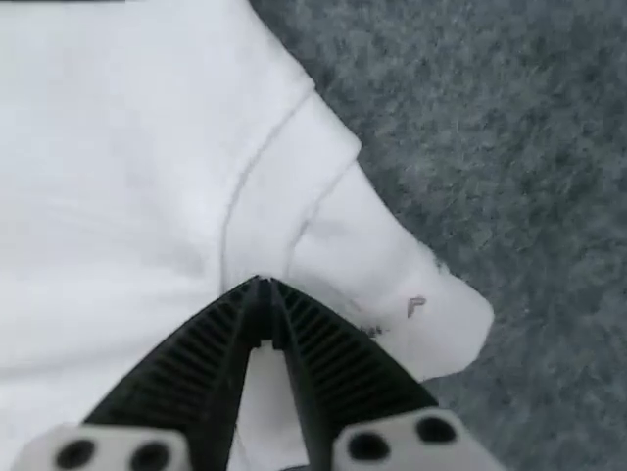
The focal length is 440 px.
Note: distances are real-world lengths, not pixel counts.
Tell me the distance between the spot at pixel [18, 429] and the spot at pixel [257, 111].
~11.4 cm.
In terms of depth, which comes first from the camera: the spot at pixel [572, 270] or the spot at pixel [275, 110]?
The spot at pixel [275, 110].
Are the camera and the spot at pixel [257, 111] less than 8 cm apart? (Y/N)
N.
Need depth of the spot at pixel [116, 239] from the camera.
~11.9 cm.
